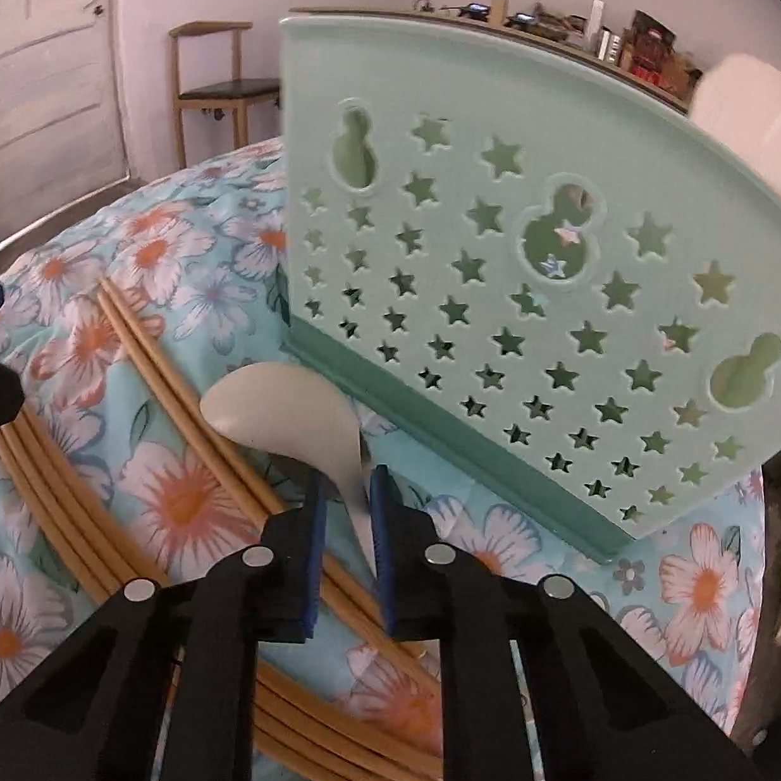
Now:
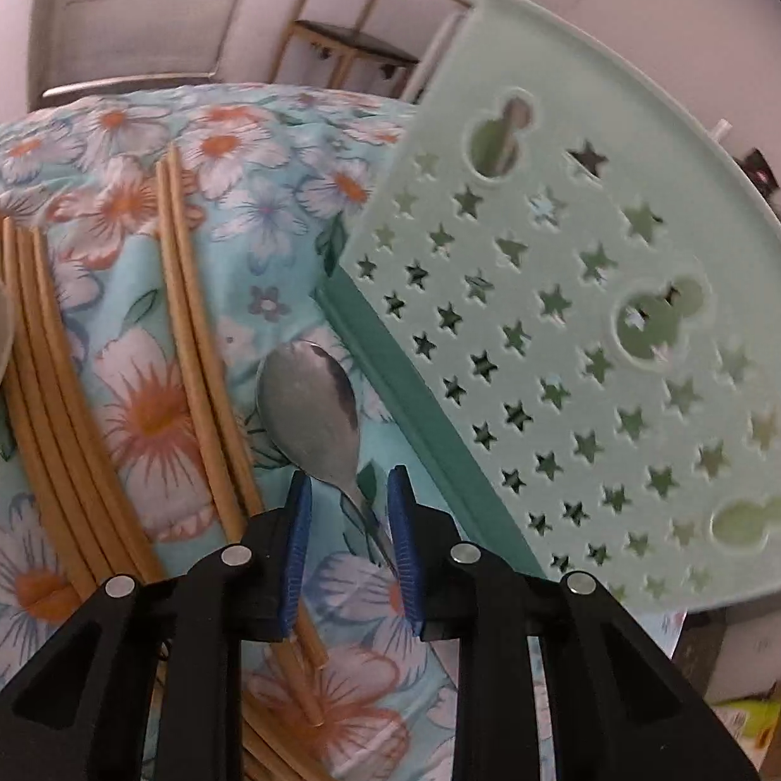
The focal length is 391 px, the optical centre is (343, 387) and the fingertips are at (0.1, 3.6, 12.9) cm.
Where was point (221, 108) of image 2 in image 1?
[140, 217]
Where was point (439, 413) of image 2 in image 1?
[429, 404]
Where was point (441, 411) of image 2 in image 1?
[429, 401]
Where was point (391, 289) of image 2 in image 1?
[340, 316]
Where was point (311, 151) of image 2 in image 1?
[231, 222]
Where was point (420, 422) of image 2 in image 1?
[419, 418]
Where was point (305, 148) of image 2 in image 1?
[225, 222]
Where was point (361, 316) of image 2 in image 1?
[328, 349]
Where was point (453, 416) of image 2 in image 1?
[441, 401]
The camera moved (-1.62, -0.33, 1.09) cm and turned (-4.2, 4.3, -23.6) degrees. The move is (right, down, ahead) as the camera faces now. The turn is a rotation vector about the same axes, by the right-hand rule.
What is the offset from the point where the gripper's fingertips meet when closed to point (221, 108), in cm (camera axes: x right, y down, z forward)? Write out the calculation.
In image 1: (140, 217)
Lens distortion: too large to triangulate
Depth by eye ≈ 19.0 cm
Right of the camera ≈ -7.7 cm
Down from the camera ≈ -17.6 cm
From the fingertips = (right, down, depth) − fingertips = (-7.7, -17.6, 19.0) − (0.1, 3.6, 12.9) = (-7.8, -21.2, 6.1) cm
If I closed now, would that point be between the fingertips? no
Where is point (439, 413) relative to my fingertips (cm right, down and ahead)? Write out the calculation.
In image 1: (429, 404)
Lens distortion: small
Corrected for the turn = (429, 404) rotated by (4.2, -4.3, 23.6) degrees = (391, 403)
Disparity in x = 391 − 439 = -48 px
Pixels from centre = 391 − 343 = 48 px
Depth = (focal length × move right − pixels from centre × move ahead) ÷ disparity = (391 × (-1.62) − 48 × 1.09) ÷ (-48) = (-633.42 − 52.32) ÷ (-48) = -685.74 ÷ (-48) = 14.3 cm
Right of the camera = (x − centre x) × depth ÷ focal length = (439 − 343) × 14.3 ÷ 391 = 3.5 cm
Down from the camera = (y − centre y) × depth ÷ focal length = (413 − 387) × 14.3 ÷ 391 = 1.0 cm
From the fingertips = (right, down, depth) − fingertips = (3.5, 1.0, 14.3) − (0.1, 3.6, 12.9) = (3.4, -2.6, 1.4) cm
If I closed now, would that point be between the fingertips? no
